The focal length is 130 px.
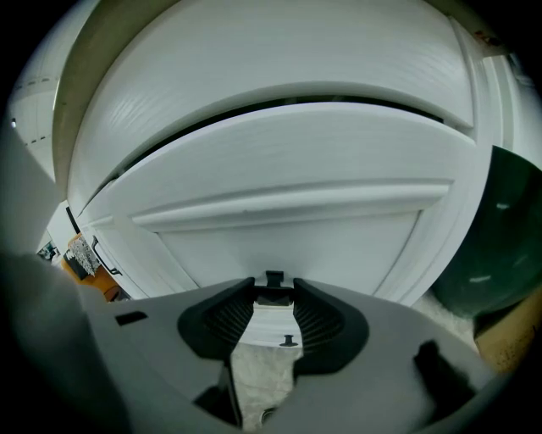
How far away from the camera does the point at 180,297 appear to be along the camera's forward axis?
0.06 meters

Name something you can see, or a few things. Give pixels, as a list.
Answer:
- handle [273,279]
- drawer panel [279,228]
